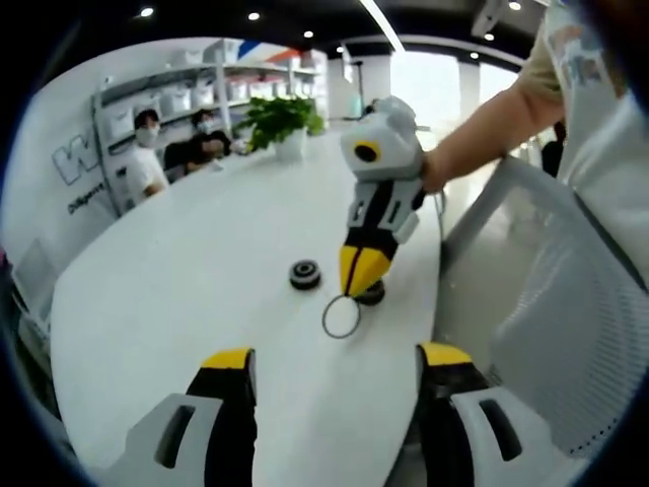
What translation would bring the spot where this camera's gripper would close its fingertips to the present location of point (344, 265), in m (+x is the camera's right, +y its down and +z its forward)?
(0.009, -0.043, 0.094)

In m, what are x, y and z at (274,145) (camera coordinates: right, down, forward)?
(-0.248, -0.450, 0.837)

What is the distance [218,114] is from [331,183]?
2.399 meters

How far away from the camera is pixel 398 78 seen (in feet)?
12.282

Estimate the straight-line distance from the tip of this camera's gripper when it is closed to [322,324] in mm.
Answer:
119

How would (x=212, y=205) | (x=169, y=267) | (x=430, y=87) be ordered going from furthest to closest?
1. (x=430, y=87)
2. (x=212, y=205)
3. (x=169, y=267)

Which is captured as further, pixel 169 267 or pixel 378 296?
pixel 169 267

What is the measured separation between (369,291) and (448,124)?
5.462 metres

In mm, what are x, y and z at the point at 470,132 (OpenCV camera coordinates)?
(187, -157, 215)

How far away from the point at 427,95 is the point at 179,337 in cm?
565.8

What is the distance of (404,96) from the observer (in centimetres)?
394.6

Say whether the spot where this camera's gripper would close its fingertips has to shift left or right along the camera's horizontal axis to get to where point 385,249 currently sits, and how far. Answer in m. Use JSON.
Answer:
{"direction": "right", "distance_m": 0.046}

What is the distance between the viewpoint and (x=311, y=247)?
1.150 ft

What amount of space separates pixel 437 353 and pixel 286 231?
345 mm

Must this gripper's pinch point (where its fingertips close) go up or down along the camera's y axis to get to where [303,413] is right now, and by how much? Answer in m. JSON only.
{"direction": "down", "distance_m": 0.091}

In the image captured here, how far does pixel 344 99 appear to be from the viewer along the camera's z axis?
4.157 m

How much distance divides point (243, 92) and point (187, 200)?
7.952 ft

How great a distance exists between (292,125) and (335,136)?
0.663 metres

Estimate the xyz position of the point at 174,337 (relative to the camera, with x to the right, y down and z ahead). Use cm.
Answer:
(-20.9, 11.7, 21.4)

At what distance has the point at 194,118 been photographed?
1.647 meters

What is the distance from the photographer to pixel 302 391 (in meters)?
0.172

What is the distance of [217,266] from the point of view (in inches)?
12.82

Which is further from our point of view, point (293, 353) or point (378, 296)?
point (378, 296)

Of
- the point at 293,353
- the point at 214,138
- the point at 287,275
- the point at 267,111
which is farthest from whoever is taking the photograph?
the point at 214,138

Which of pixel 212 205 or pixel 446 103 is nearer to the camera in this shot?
pixel 212 205

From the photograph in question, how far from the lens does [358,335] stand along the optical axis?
0.220 m

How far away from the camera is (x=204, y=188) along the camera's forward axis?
69.2cm
